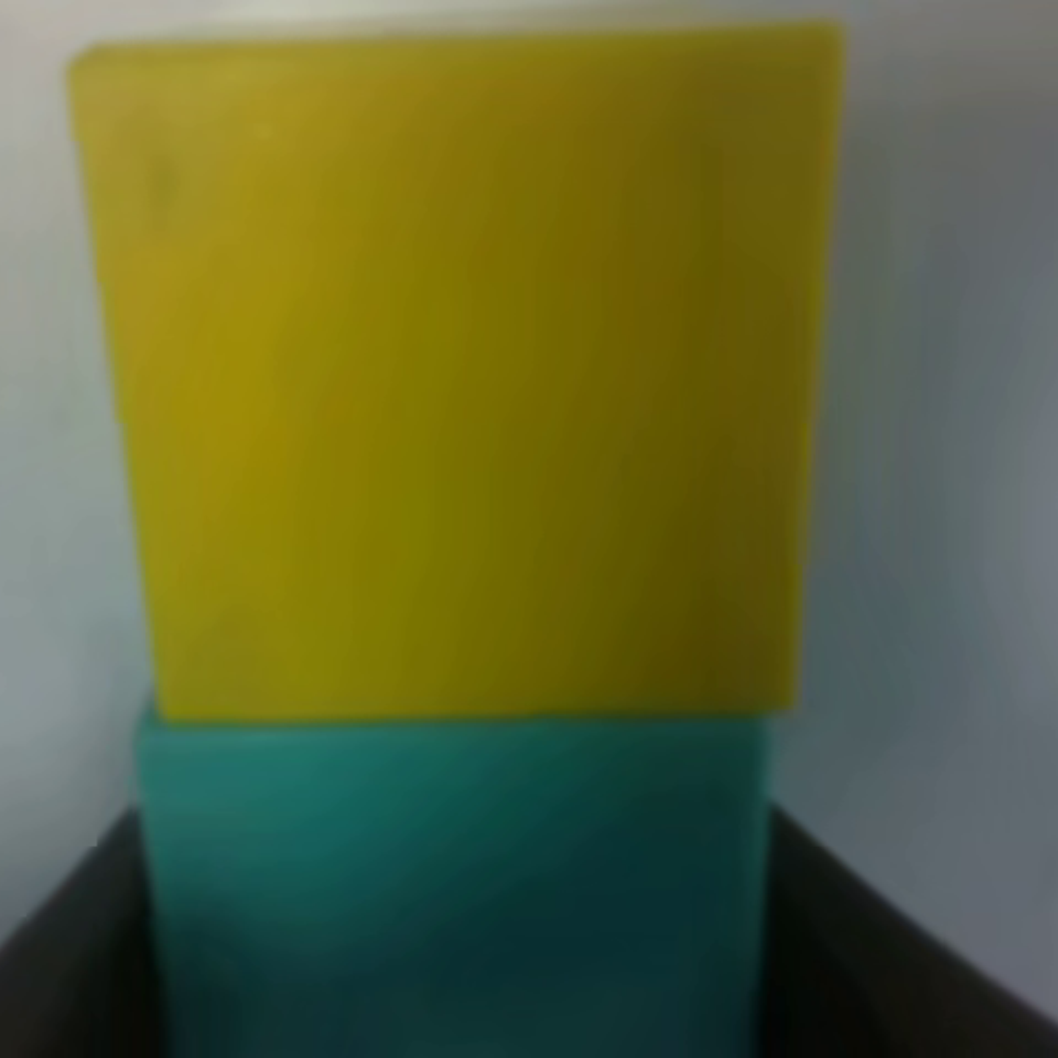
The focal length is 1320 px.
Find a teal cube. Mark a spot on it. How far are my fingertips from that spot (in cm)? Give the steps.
Where the fingertips would meet: pixel (425, 877), depth ≈ 12.0 cm
Teal cube: pixel (457, 884), depth ≈ 9.4 cm
Ahead = object depth - fingertip depth = 9.4 - 12.0 = -2.6 cm
Right of the fingertips ≈ 0.1 cm
Down from the fingertips ≈ -0.6 cm
Total distance = sqrt(ahead^2 + right^2 + down^2) = sqrt((-2.6)^2 + 0.1^2 + (-0.6)^2) = 2.7 cm
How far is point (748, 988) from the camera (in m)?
0.095
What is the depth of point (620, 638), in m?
0.087
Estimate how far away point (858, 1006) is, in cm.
8.3
